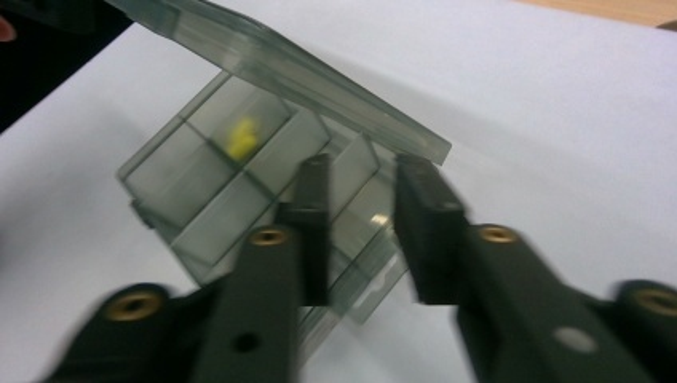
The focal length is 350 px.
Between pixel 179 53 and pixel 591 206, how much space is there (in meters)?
0.422

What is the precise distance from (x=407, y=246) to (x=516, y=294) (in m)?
0.036

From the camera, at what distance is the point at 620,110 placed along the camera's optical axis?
203 mm

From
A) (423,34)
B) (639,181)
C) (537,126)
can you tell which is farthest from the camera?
(423,34)

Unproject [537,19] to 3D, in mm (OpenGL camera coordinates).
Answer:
(148, 127, -255)

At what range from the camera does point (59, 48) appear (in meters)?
0.517

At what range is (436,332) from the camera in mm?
178

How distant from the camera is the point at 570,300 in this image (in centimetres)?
5.6

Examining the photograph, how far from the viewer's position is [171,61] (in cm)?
39.8

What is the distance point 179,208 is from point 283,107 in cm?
11.0

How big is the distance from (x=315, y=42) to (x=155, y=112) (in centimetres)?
18.0

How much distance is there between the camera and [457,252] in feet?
0.262

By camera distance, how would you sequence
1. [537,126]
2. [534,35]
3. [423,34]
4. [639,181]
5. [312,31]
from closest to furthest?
[639,181], [537,126], [534,35], [423,34], [312,31]

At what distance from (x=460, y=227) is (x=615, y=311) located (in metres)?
0.031

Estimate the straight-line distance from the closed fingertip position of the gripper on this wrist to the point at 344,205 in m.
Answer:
0.118

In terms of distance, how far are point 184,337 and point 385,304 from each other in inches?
5.70

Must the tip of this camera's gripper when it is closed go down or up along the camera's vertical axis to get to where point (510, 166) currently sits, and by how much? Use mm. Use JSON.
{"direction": "up", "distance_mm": 21}

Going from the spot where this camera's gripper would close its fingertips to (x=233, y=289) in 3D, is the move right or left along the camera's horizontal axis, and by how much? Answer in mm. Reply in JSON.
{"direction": "left", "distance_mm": 27}

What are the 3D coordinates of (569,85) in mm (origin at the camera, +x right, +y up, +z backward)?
(149, 68, -222)

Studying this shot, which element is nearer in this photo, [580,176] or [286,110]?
[580,176]

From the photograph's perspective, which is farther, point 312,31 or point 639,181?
point 312,31

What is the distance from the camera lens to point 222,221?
22.6 centimetres

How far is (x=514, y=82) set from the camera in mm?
236

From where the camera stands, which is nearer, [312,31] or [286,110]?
[286,110]

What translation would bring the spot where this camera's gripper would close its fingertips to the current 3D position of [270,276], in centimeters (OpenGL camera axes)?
(-2.1, -0.9, 4.8)

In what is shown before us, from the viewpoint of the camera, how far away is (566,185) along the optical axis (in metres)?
0.193

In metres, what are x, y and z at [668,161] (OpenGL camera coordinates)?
(0.173, 0.015, -0.181)
